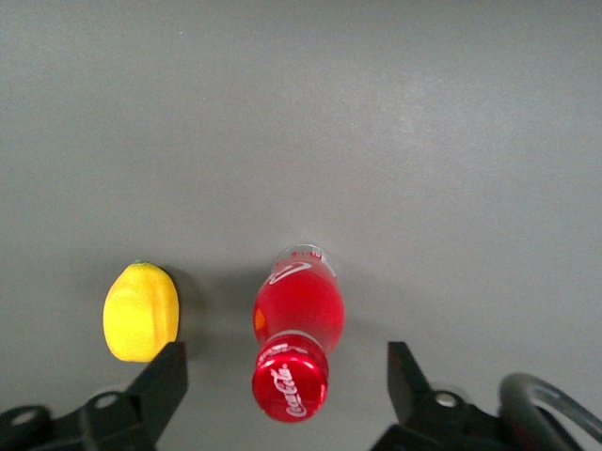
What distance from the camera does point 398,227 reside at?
0.971 ft

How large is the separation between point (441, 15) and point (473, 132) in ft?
0.311

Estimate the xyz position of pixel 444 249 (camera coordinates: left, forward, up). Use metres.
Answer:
(-0.114, 0.297, -0.019)

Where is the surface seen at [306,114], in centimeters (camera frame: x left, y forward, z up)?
(-0.1, 28.9, 8.9)

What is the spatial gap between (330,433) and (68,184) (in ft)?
1.005

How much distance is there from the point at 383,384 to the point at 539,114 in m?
0.256

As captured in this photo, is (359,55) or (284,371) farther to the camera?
(359,55)

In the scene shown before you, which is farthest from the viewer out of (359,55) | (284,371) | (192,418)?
(192,418)

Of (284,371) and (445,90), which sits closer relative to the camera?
(284,371)

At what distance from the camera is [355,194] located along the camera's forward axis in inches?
11.57

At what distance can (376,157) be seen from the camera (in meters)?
0.291

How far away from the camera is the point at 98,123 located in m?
0.291

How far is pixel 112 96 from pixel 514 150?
0.326m

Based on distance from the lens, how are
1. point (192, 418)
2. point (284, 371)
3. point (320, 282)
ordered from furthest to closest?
point (192, 418)
point (320, 282)
point (284, 371)

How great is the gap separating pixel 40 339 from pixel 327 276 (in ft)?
0.886

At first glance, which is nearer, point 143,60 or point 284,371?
point 284,371

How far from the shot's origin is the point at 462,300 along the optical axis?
0.987 feet

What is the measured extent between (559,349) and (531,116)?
19.6 cm

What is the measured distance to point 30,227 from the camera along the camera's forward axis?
29.9 cm

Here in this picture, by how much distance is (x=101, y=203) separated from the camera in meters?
0.297

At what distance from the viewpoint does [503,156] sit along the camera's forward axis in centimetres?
29.0

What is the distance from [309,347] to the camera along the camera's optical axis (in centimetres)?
12.5

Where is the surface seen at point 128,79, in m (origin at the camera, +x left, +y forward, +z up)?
(0.142, 0.287, 0.117)
